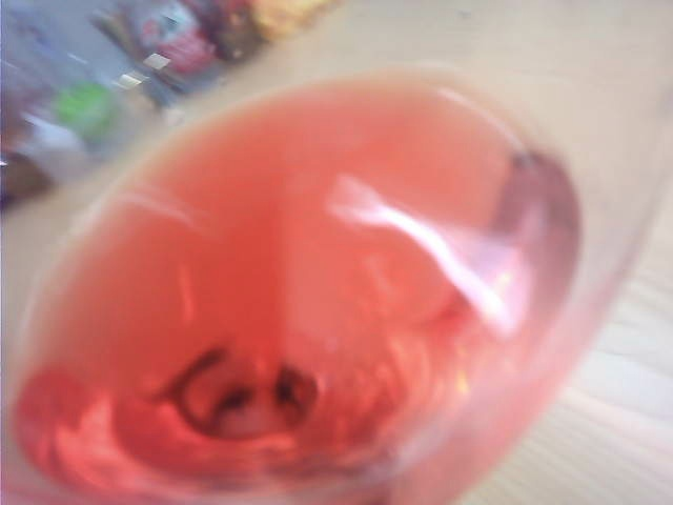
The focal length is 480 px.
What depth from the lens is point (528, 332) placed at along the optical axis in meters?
0.218

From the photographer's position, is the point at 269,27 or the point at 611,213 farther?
the point at 269,27

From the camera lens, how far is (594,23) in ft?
1.322

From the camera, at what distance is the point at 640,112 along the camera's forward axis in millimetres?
298

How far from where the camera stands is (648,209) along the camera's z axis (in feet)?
0.802

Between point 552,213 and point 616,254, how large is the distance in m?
0.044

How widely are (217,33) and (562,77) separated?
1.856 ft

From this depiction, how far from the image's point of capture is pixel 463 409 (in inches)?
7.71

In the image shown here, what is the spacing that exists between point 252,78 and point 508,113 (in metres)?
0.481

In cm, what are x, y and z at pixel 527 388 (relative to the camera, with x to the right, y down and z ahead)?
(7.8, 5.8, 20.3)

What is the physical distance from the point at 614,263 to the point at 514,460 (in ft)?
0.353

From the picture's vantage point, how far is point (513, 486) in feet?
0.597

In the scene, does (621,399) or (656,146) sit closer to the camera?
(621,399)

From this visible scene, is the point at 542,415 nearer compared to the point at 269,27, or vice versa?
the point at 542,415

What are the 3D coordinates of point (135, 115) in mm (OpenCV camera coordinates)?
(-314, -205, 727)

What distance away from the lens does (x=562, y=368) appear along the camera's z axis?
20.6 centimetres

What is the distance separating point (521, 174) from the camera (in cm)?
29.6

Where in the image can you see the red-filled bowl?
(314,295)
